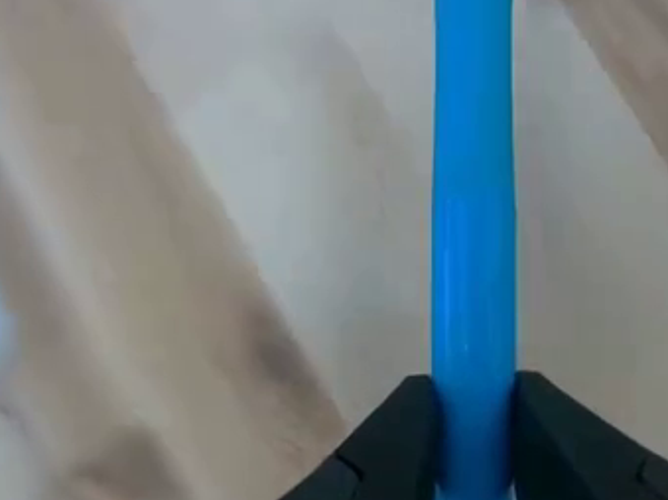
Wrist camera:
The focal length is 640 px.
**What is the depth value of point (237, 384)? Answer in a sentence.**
The distance from the camera to point (237, 384) is 151 mm.

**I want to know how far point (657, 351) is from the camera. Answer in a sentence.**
Seen from the camera, point (657, 351) lies at a depth of 122 mm.

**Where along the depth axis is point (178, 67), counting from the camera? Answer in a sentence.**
Looking through the camera, point (178, 67) is about 160 mm away.

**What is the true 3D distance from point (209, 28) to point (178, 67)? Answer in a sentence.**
Point (209, 28) and point (178, 67) sit about 12 mm from each other.

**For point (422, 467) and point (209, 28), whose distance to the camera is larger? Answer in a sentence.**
Ranking point (422, 467) and point (209, 28) by depth, the farther comes out as point (209, 28).

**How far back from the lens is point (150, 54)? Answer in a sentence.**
The depth at point (150, 54) is 163 mm.

